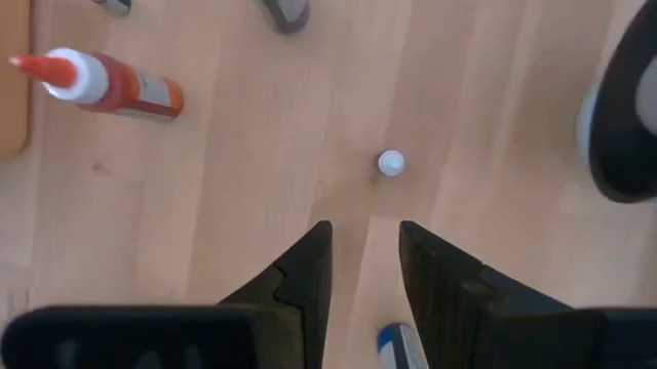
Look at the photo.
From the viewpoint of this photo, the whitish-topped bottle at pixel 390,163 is 22.8 centimeters away.
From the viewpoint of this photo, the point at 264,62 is 25.8 centimeters away.
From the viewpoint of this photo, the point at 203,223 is 27.3 centimeters away.
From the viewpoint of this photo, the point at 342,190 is 26.4 centimeters away.
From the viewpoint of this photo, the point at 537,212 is 25.7 centimeters away.
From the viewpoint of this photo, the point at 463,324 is 6.2 centimeters away.
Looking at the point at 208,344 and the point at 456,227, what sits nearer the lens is the point at 208,344.
